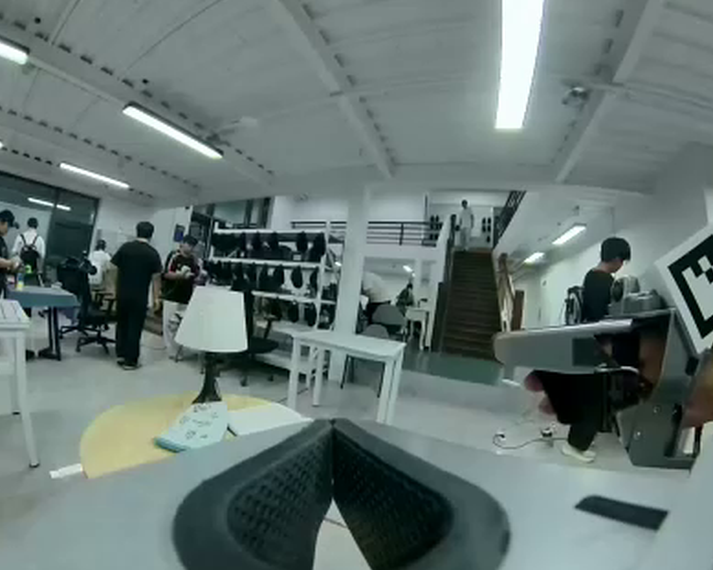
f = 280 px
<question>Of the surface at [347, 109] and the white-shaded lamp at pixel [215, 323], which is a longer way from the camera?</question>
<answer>the surface at [347, 109]</answer>
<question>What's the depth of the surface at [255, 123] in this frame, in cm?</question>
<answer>approximately 237.2 cm</answer>
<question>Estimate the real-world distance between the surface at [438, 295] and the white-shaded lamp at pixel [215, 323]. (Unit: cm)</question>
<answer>approximately 456.0 cm</answer>
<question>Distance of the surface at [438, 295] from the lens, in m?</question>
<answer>approximately 4.861 m</answer>
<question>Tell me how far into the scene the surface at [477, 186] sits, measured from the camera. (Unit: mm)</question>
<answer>approximately 3259 mm</answer>
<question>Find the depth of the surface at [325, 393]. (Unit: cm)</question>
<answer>approximately 304.6 cm</answer>
